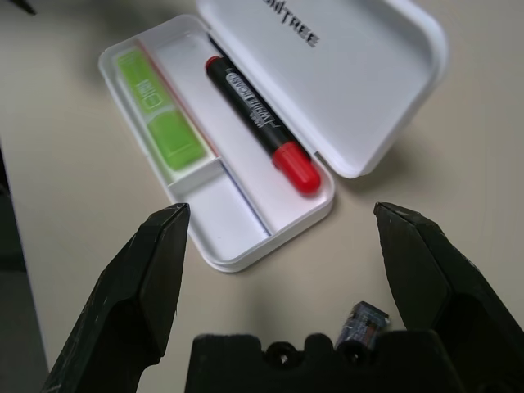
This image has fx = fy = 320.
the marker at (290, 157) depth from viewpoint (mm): 191
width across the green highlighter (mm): 22
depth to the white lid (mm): 155
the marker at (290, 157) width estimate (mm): 18
